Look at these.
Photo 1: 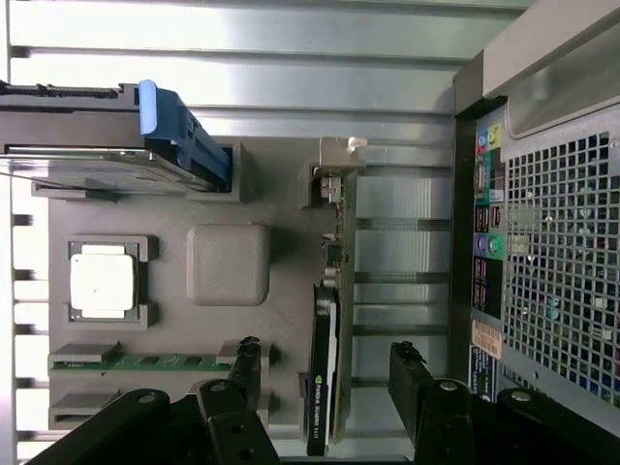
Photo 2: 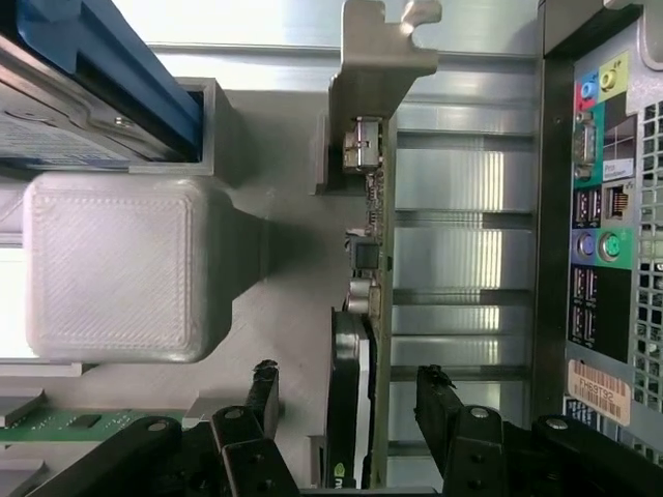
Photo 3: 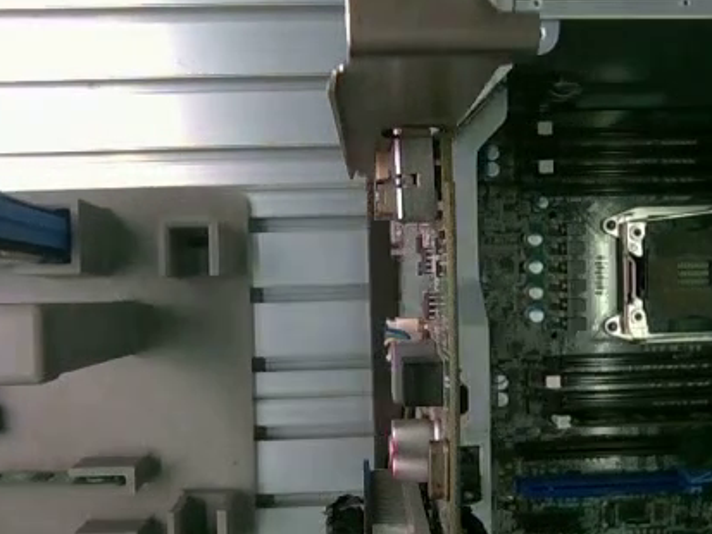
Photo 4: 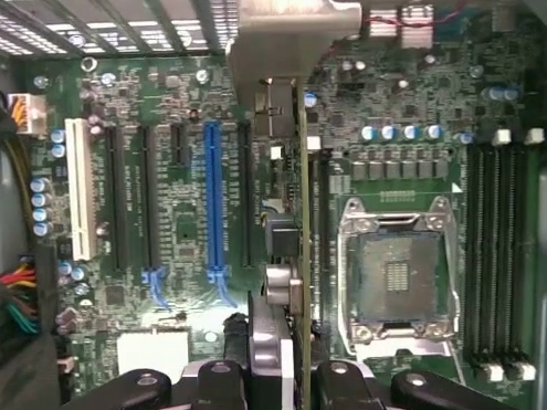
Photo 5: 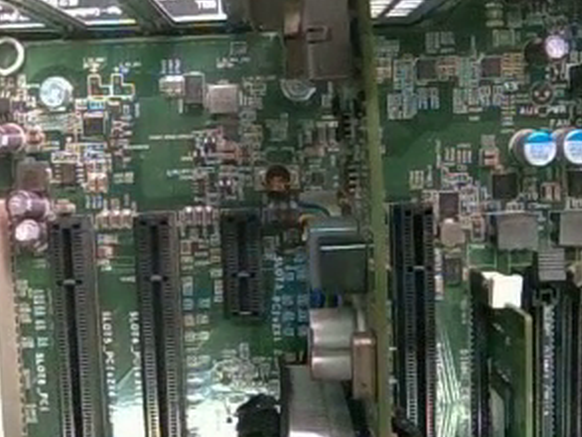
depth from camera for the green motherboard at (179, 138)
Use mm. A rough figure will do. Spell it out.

one hundred eighty-seven millimetres

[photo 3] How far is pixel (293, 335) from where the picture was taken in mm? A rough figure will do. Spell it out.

three hundred eighty-eight millimetres

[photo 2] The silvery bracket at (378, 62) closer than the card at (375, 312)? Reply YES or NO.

YES

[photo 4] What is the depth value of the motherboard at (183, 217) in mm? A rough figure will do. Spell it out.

two hundred seventy-two millimetres

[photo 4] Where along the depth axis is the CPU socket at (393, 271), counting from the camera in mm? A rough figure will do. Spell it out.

two hundred eighty-three millimetres

